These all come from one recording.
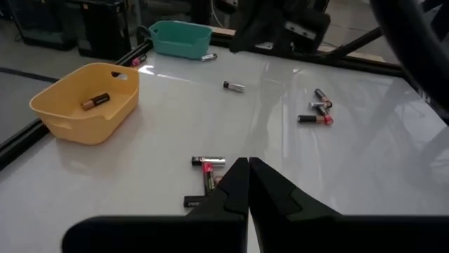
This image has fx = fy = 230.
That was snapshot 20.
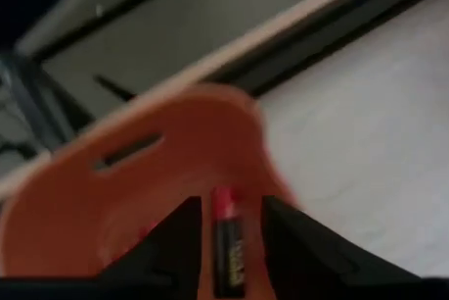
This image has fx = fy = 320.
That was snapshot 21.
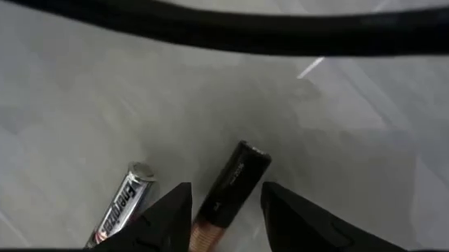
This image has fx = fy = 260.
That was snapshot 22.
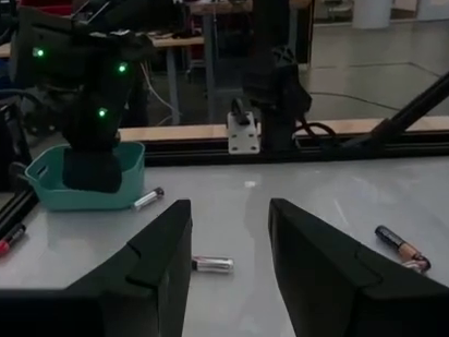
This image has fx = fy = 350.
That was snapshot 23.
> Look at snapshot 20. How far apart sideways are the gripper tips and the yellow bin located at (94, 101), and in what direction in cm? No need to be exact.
Left 24 centimeters
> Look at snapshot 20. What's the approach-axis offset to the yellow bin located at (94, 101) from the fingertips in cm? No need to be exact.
29 centimeters
